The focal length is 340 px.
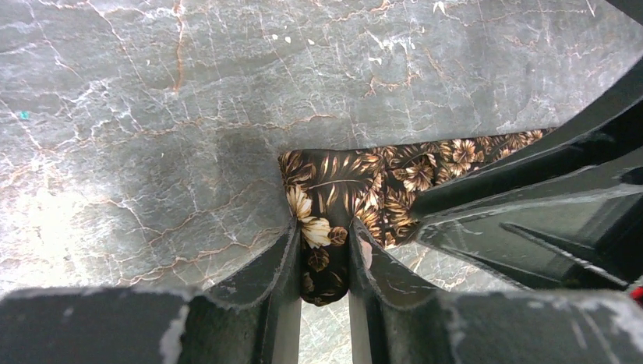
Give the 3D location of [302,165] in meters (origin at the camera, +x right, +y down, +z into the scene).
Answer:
(-0.007, -0.006, 0.123)

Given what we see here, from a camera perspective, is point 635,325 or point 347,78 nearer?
point 635,325

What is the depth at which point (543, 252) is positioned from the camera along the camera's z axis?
0.455 ft

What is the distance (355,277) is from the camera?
0.110m

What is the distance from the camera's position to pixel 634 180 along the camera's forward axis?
0.365 feet

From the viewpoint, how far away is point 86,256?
13.5 cm

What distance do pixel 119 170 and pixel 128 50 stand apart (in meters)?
0.050

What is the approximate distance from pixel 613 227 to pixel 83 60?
21.8 cm

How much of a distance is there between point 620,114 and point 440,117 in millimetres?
109

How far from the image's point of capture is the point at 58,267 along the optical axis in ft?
0.428

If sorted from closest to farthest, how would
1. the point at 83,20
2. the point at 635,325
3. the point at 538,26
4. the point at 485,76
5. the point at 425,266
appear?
the point at 635,325 < the point at 83,20 < the point at 425,266 < the point at 485,76 < the point at 538,26

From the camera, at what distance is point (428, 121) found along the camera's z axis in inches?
8.94

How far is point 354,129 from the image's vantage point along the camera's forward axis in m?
0.197

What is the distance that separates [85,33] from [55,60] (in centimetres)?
1.5

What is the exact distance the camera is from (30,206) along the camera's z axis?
0.126 metres

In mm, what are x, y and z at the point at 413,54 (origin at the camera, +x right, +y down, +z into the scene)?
(60, -83, 218)

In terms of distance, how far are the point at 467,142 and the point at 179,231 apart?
0.196 meters

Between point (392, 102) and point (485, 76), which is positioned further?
point (485, 76)

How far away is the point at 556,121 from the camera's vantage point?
314 millimetres

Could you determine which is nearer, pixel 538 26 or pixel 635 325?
pixel 635 325

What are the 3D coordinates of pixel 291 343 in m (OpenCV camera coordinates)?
(-0.009, 0.052, 0.107)

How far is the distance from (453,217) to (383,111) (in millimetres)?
92

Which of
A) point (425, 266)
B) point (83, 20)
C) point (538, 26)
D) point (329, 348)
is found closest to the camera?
point (83, 20)
